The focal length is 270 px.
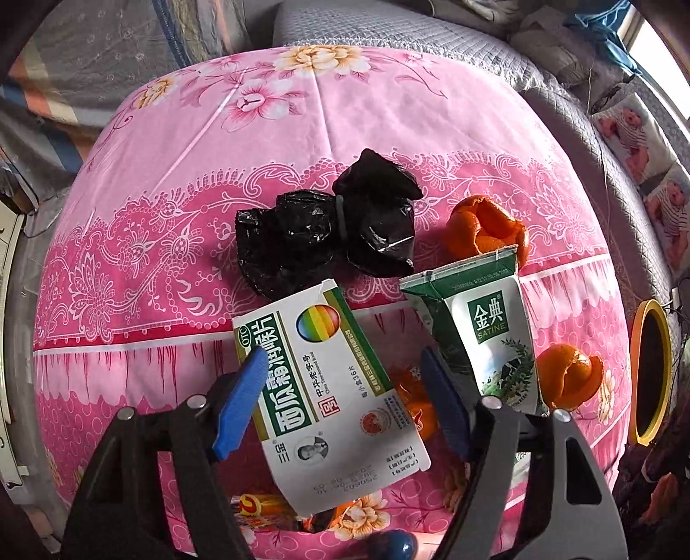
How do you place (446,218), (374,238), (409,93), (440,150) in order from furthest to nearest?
(409,93)
(440,150)
(446,218)
(374,238)

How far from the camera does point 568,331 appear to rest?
169mm

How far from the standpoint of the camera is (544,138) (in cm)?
24.9

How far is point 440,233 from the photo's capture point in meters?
0.193

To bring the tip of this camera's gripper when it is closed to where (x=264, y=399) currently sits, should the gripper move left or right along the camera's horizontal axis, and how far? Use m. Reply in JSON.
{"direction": "left", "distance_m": 0.037}

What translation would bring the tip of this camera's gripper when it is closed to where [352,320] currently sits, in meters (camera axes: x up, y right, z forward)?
(0.014, 0.004, 0.005)

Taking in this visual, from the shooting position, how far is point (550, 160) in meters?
0.233

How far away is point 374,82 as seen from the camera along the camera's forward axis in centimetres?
25.5

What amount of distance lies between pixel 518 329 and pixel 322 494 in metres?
0.140

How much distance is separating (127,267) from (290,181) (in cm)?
15.8

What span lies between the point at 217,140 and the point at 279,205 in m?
0.135

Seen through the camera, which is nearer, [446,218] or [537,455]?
[537,455]

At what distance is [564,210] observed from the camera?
0.683 feet

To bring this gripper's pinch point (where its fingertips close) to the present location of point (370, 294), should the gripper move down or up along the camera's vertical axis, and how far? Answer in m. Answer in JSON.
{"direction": "up", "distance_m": 0.025}

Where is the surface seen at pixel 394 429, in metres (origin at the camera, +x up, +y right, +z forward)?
(-0.063, 0.021, 0.097)

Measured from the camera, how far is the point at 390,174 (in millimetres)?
143

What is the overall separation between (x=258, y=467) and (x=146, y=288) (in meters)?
0.151

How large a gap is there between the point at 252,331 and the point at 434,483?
153mm

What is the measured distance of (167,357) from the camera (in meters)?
0.149

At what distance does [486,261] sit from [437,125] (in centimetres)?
17.5

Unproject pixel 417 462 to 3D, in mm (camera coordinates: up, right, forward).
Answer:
(-80, 32, 93)

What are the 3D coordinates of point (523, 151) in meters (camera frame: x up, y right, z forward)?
(0.150, 0.208, 0.231)

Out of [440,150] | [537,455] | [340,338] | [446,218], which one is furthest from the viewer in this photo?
[440,150]

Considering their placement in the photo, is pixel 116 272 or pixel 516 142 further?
pixel 516 142

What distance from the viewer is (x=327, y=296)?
0.147 meters

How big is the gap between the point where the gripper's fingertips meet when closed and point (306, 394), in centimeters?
3.1

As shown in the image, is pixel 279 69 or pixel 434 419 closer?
pixel 434 419
